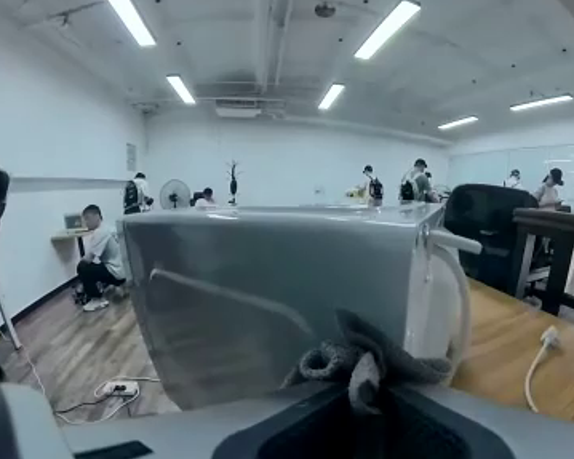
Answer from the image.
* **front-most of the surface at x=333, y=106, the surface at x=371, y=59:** the surface at x=371, y=59
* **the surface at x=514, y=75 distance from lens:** 2.89 meters
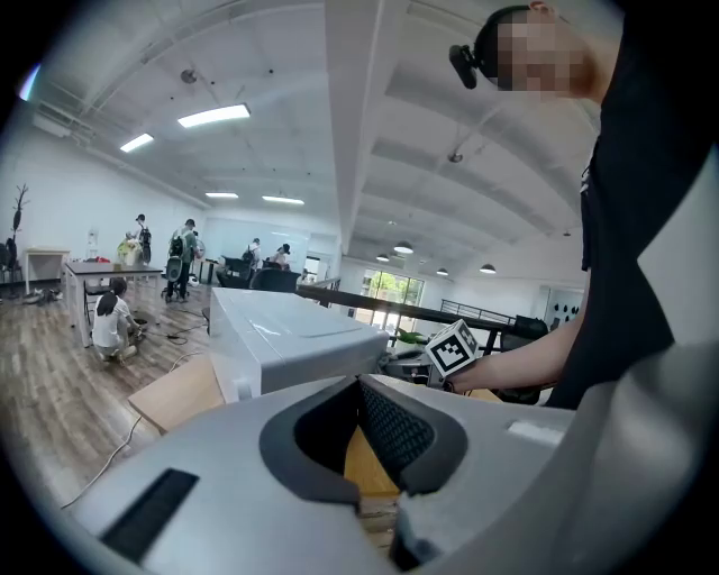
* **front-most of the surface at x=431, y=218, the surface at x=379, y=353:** the surface at x=379, y=353
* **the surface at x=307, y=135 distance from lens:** 2.53 meters
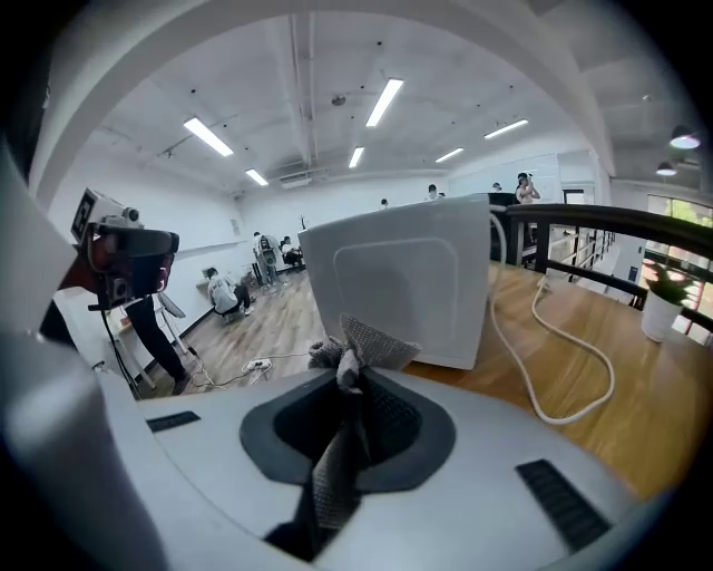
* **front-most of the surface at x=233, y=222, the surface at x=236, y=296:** the surface at x=236, y=296
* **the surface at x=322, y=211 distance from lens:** 5.24 meters
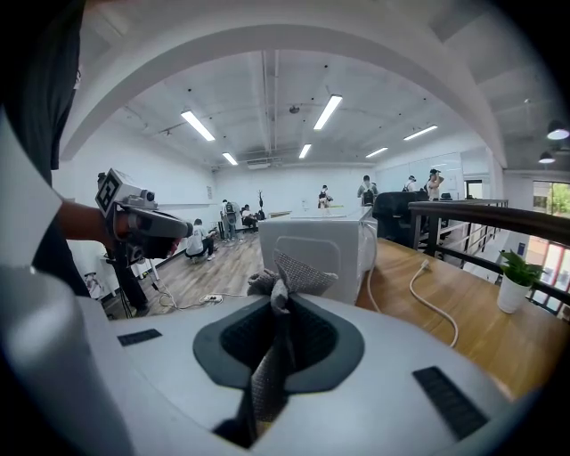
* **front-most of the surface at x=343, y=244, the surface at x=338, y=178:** the surface at x=343, y=244
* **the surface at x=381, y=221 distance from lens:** 0.89 meters
